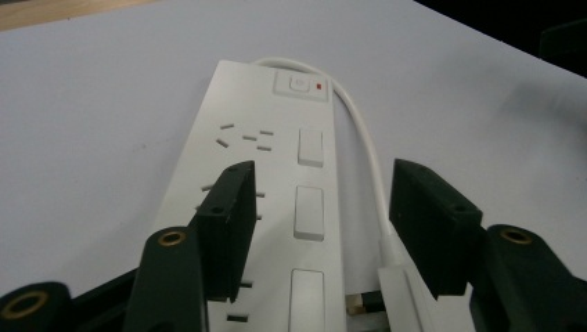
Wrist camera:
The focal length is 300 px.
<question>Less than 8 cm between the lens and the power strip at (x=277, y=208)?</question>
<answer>Nope.</answer>
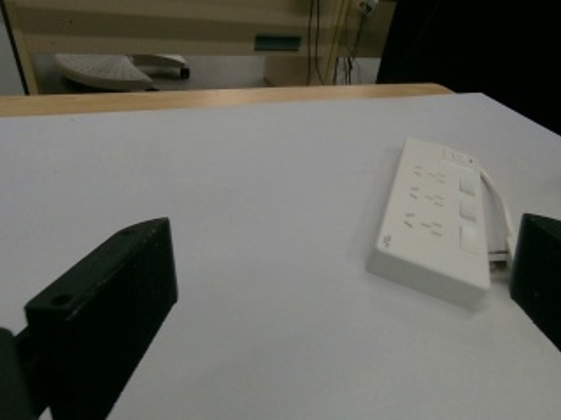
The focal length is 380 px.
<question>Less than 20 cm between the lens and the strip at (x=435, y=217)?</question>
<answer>Nope.</answer>
